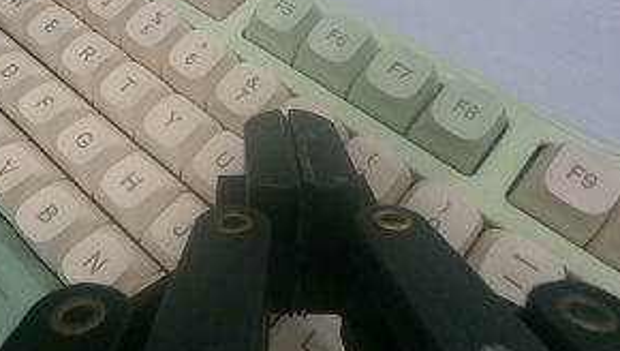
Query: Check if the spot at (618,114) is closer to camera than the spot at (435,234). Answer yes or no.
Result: No.
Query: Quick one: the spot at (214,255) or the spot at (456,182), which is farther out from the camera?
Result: The spot at (456,182), I'd say.
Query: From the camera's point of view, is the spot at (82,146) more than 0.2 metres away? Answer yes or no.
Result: No.
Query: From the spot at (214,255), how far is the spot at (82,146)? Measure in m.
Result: Close to 0.070 metres.
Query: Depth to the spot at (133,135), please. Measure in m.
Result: Close to 0.123 metres.
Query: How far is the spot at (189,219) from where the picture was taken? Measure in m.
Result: It's 0.108 metres away.
